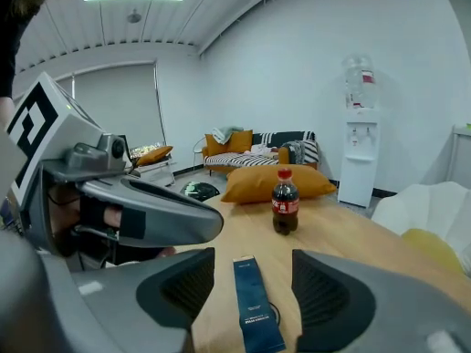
Of the two, the flat dark blue packet and the cola bottle, the one nearest the camera is the flat dark blue packet.
Taking depth into account, the flat dark blue packet @ (256,306) and the cola bottle @ (284,202) are 18.9 cm apart.
The cola bottle measures 5.8 cm across.
